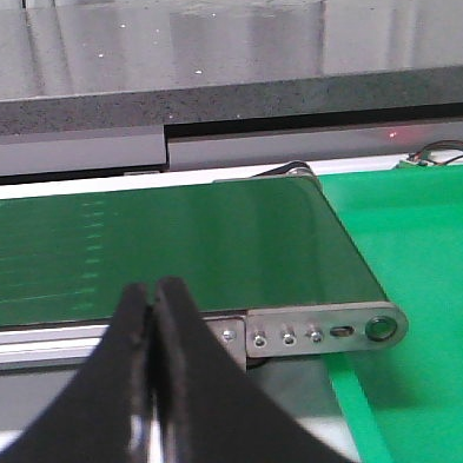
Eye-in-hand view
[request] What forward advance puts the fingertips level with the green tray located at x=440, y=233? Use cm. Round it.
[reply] 32
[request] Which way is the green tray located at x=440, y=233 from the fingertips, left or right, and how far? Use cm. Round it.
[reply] 23 right
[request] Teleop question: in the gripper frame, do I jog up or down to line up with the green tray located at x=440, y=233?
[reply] down
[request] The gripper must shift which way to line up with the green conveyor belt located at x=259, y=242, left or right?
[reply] right
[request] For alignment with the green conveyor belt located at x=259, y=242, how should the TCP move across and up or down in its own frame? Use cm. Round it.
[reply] 6 right / 10 down
